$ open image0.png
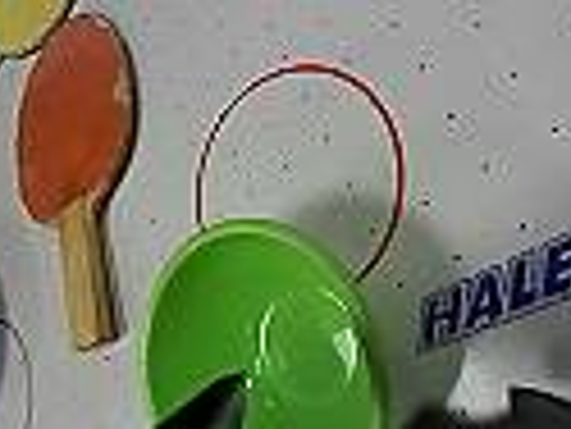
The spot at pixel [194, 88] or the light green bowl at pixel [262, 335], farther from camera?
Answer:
The spot at pixel [194, 88]
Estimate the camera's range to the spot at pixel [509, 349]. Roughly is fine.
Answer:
142 millimetres
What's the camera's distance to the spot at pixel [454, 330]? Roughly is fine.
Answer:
154 millimetres
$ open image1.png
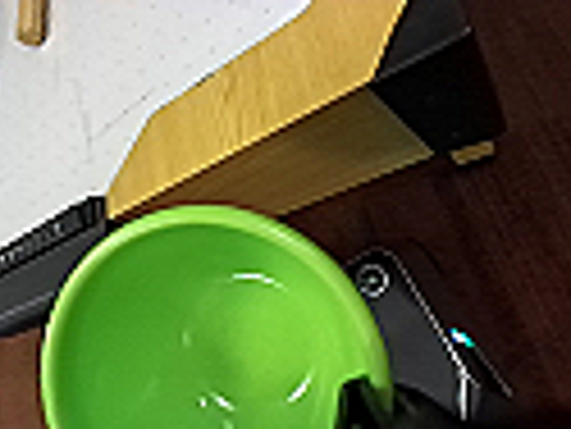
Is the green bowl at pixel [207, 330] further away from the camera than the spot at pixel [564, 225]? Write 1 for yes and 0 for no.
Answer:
0
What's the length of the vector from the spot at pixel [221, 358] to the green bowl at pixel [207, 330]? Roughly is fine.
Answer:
13 millimetres
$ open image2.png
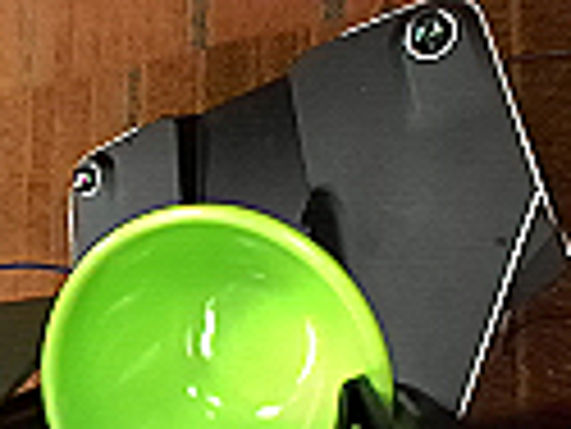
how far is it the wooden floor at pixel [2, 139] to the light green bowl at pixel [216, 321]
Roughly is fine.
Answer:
1293 millimetres
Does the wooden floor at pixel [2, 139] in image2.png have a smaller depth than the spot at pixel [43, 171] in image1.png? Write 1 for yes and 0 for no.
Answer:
0
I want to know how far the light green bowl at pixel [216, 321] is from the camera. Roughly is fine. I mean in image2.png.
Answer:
174 millimetres
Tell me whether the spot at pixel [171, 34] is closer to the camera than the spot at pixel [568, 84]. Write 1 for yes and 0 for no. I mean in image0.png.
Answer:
0
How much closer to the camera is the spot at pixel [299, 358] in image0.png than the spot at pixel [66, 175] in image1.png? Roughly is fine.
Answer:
212 millimetres
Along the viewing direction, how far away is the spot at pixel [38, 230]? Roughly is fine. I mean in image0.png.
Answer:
366 millimetres
